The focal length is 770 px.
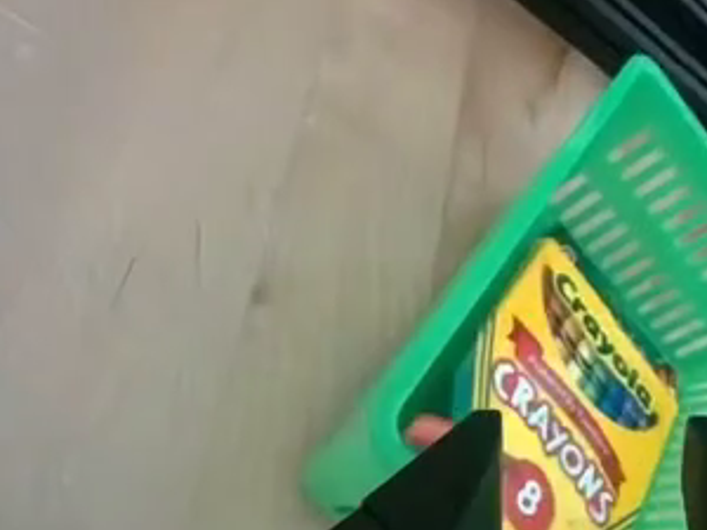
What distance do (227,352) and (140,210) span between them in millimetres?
40

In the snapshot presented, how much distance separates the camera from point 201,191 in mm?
209

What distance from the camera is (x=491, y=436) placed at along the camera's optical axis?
3.69 inches

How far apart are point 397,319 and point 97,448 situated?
8.7 cm

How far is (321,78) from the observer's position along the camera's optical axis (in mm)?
248

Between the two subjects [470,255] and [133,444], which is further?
[470,255]

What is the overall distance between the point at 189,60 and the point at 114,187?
48mm

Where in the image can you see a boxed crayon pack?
[566, 411]

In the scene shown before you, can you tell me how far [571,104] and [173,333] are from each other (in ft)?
0.681

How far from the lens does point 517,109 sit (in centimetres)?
29.8

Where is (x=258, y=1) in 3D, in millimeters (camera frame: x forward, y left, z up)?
(248, 27, 80)

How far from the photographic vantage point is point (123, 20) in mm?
219

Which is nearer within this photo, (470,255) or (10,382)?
(10,382)

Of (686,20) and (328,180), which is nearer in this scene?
(328,180)

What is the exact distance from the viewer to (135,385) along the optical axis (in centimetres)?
17.9

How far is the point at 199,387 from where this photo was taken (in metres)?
0.186

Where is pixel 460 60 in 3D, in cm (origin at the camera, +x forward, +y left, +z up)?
(29.1, -4.1, 7.7)

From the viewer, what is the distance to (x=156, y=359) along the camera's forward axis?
0.184 m
